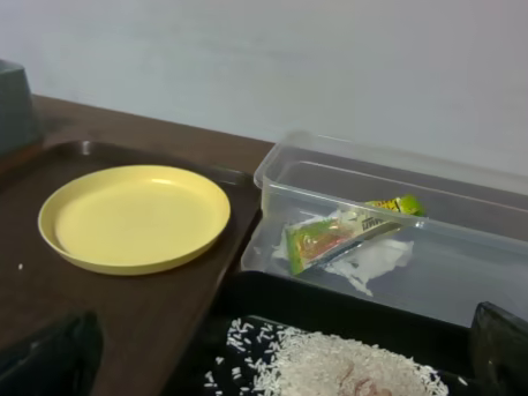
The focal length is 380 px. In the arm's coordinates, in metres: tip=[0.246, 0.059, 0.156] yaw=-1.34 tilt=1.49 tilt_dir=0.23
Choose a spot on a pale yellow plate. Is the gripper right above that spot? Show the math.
Pale yellow plate: pixel (134, 219)
Spot straight below the gripper: below the picture
Offset right in the picture ≈ -0.142 m
Offset up in the picture ≈ 0.269 m
Picture right, in the arm's axes = (cos(yaw), sin(yaw)) = (cos(-1.34), sin(-1.34)) = (0.229, -0.973)
Picture up, in the arm's axes = (-sin(yaw), cos(yaw)) = (0.973, 0.229)
Move = offset right × picture right + offset up × picture up = -0.142 × (0.229, -0.973) + 0.269 × (0.973, 0.229) = (0.229, 0.200) m
Target = tip + move = (0.246, 0.059) + (0.229, 0.200) = (0.475, 0.259) m
Distance to move = √(0.229² + 0.200²) = 0.304 m
Lined up (within 0.02 m)? 0.304 ≥ 0.02, so no
